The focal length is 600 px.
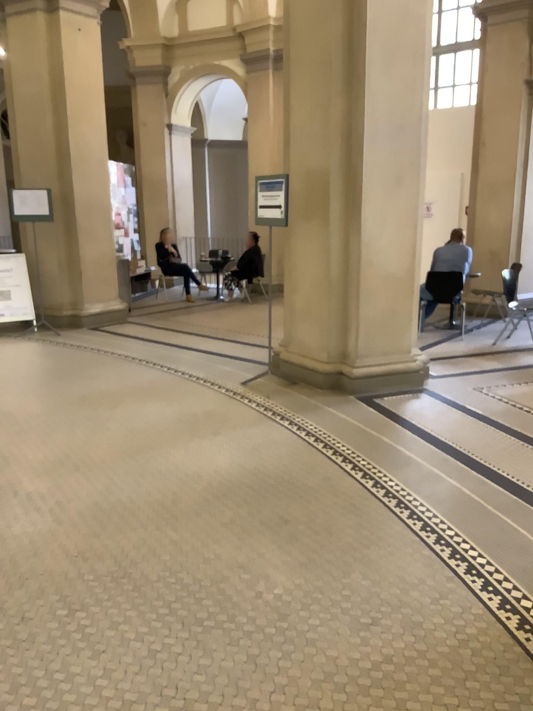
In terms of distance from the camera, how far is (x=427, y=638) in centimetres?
219

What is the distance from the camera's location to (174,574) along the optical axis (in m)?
2.59

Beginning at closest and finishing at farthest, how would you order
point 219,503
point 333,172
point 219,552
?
point 219,552 < point 219,503 < point 333,172

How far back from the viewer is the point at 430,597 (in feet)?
7.96

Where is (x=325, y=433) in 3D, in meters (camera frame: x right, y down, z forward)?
(0.40, 0.56, 4.20)

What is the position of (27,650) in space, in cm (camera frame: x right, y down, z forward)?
(-87, 108, 217)

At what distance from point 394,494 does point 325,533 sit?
0.58 metres

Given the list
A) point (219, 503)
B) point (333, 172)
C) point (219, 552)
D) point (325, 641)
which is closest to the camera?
point (325, 641)

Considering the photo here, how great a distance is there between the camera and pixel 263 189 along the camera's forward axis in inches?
193

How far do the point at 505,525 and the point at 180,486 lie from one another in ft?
5.71

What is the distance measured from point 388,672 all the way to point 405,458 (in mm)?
1831

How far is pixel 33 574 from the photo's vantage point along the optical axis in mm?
2594

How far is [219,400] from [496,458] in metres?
2.18

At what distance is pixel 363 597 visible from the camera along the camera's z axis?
2.43 meters

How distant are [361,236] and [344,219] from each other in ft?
0.79

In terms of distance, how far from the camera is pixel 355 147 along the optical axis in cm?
481

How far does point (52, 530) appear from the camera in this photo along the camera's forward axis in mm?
2947

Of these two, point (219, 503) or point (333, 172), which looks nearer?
point (219, 503)

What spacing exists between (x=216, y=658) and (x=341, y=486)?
147 centimetres

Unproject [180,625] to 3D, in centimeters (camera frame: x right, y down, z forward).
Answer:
(-33, 104, 228)

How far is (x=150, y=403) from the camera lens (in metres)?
4.82

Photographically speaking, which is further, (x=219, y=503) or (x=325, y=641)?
(x=219, y=503)

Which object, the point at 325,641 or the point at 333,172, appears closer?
the point at 325,641
